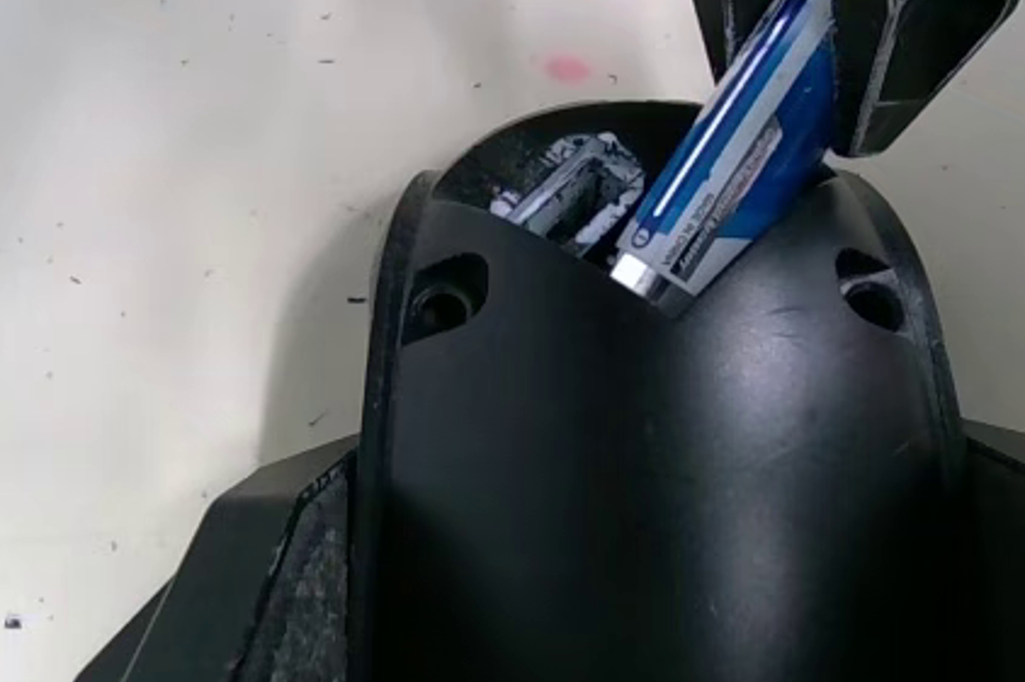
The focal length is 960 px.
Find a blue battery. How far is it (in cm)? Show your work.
Location: (749, 156)
Opposite edges: (712, 97), (828, 173)
Apparent size = sqrt((828 - 712)^2 + (173 - 97)^2) = 139 px
Physical size ≈ 1.4 cm
Depth = focal length * physical size / apparent size = 960 * 1.4 / 139 = 9.7 cm
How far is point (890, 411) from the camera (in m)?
0.088
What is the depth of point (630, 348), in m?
0.089
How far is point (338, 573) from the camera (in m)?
0.080
